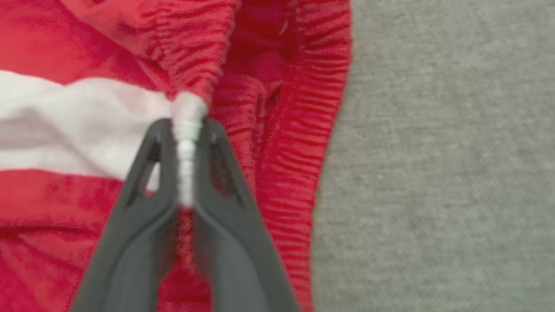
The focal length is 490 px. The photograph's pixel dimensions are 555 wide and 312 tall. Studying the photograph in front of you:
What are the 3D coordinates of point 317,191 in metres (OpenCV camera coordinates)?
(0.009, 0.008, 0.123)

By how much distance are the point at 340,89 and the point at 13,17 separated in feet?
0.32

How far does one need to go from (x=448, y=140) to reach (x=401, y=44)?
35 mm

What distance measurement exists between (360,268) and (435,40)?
0.07 metres

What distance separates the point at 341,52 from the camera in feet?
0.43

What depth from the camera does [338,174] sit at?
0.12 meters

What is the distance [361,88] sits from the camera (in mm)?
138

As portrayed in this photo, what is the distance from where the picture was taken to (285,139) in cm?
12.5

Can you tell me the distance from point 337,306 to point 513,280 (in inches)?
1.36

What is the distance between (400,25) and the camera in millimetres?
150

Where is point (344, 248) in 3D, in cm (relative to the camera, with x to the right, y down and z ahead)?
(1.4, 2.0, 11.4)

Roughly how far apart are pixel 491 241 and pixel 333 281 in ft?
0.11

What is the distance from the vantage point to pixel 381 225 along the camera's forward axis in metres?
0.12

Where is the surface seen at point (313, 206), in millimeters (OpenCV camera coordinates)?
(8, 12, 120)

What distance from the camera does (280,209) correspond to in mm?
116

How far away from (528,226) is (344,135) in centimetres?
4.4

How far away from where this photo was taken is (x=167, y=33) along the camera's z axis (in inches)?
3.85

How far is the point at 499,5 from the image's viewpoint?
0.485 ft
